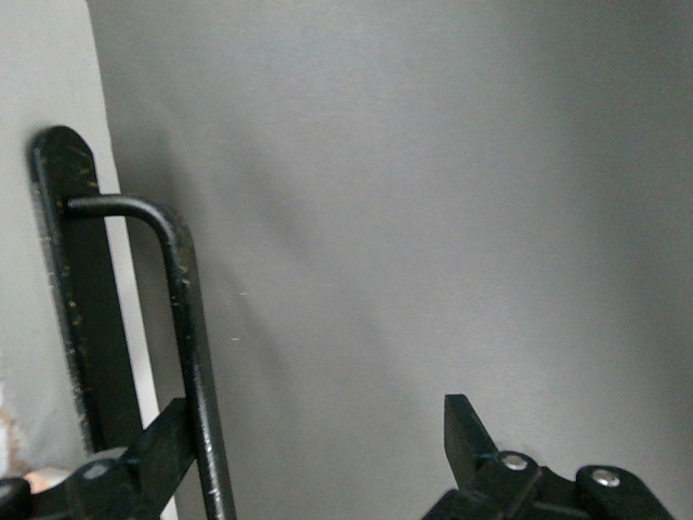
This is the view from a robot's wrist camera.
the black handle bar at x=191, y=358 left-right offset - left by 0.04 meters
